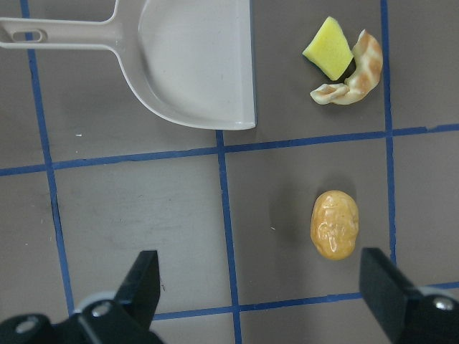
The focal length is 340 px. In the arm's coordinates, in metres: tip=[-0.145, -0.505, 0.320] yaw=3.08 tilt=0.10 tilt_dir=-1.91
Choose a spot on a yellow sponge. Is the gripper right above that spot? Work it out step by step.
Yellow sponge: at (328, 51)
Where the gripper would land: (242, 173)
Offset right in the image: about 0.112 m
Offset up in the image: about 0.160 m
Image right, in the arm's axes = (cos(yaw), sin(yaw)) = (cos(3.08), sin(3.08)) = (-0.998, 0.062)
Image up, in the arm's axes = (-sin(yaw), cos(yaw)) = (-0.062, -0.998)
Move = offset right * image right + offset up * image up = 0.112 * (-0.998, 0.062) + 0.160 * (-0.062, -0.998) = (-0.122, -0.153) m
Target = tip + move = (-0.145, -0.505) + (-0.122, -0.153) = (-0.267, -0.658) m
Length of the move = sqrt((-0.122)^2 + (-0.153)^2) = 0.196 m
Lined up (within 0.02 m)? 0.196 >= 0.02, so no
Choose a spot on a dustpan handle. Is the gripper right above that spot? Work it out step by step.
Dustpan handle: at (46, 34)
Where the gripper would land: (242, 173)
Offset right in the image: about -0.220 m
Offset up in the image: about 0.170 m
Image right, in the arm's axes = (cos(yaw), sin(yaw)) = (cos(3.08), sin(3.08)) = (-0.998, 0.062)
Image up, in the arm's axes = (-sin(yaw), cos(yaw)) = (-0.062, -0.998)
Move = offset right * image right + offset up * image up = -0.220 * (-0.998, 0.062) + 0.170 * (-0.062, -0.998) = (0.209, -0.183) m
Target = tip + move = (-0.145, -0.505) + (0.209, -0.183) = (0.064, -0.688) m
Length of the move = sqrt(0.209^2 + (-0.183)^2) = 0.278 m
Lined up (within 0.02 m)? 0.278 >= 0.02, so no
